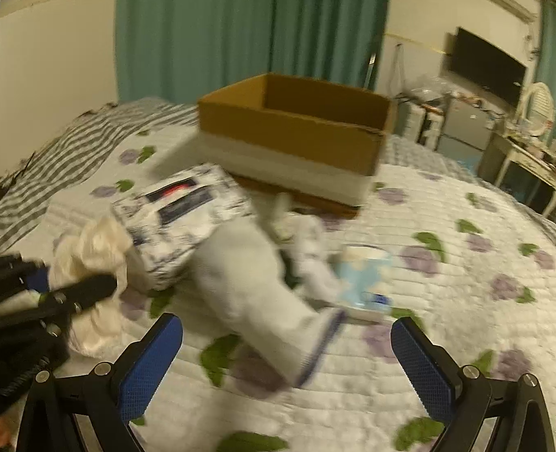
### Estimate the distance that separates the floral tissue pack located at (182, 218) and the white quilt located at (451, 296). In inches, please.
Roughly 10.6 inches.

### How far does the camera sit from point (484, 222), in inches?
Roughly 11.1 inches.

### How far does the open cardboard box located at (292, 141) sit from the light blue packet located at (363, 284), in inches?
Roughly 6.1 inches.

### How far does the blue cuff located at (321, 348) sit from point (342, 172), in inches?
Roughly 6.8 inches.

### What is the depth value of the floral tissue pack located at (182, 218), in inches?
Roughly 7.7 inches.

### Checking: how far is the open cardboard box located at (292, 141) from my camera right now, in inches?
Roughly 9.7 inches.

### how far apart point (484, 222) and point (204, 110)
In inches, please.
Roughly 16.3 inches.

